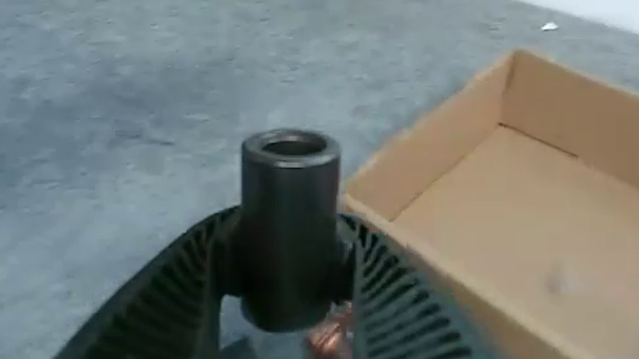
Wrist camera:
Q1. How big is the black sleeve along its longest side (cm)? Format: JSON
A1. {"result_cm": 4.2}

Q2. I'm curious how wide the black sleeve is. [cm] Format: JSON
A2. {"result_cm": 2.1}

